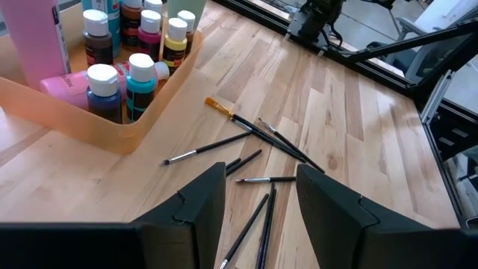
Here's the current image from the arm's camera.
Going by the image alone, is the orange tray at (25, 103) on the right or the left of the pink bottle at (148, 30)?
Left.

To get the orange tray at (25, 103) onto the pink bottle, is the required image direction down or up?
Up.

